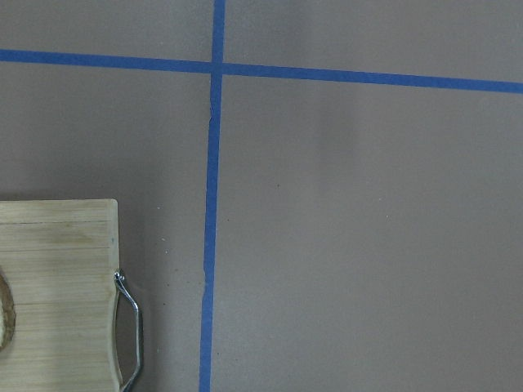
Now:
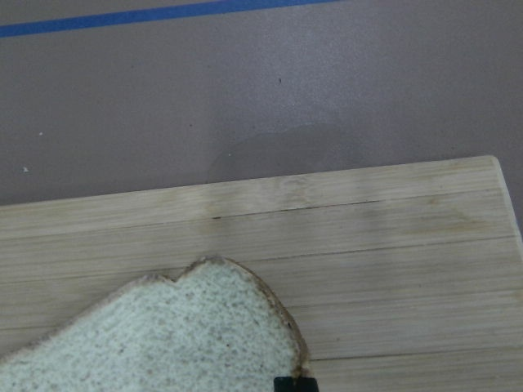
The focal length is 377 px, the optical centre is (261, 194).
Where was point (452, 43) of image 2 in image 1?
[116, 111]
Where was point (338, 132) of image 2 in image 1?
[33, 168]
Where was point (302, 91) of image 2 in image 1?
[11, 135]
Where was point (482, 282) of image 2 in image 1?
[86, 270]
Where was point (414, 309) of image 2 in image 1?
[48, 282]
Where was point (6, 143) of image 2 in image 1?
out of view
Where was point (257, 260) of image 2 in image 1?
out of view
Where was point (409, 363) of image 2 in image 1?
[41, 307]
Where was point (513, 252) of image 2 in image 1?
[105, 256]
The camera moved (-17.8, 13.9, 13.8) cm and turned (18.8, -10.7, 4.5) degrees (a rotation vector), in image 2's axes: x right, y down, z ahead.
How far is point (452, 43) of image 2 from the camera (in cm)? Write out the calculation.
Same point in image 1: (116, 111)
Lens distortion: small
Corrected for the turn = (116, 111) rotated by (-18.8, 10.7, -4.5) degrees = (193, 246)
Disparity in x = 193 - 452 = -259 px
Pixels from centre = 193 - 261 = -68 px
Depth = (focal length · move right - pixels from centre · move ahead) / disparity = (377 · (-17.8) - (-68) · 13.8) / (-259) = (-6710.6 - (-938.4)) / (-259) = -5772.2 / (-259) = 22.3 cm
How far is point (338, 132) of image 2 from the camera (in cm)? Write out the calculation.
Same point in image 1: (33, 168)
Lens distortion: small
Corrected for the turn = (33, 168) rotated by (-18.8, 10.7, -4.5) degrees = (118, 306)
Disparity in x = 118 - 338 = -220 px
Pixels from centre = 118 - 261 = -143 px
Depth = (focal length · move right - pixels from centre · move ahead) / disparity = (377 · (-17.8) - (-143) · 13.8) / (-220) = (-6710.6 - (-1973.4)) / (-220) = -4737.2 / (-220) = 21.5 cm
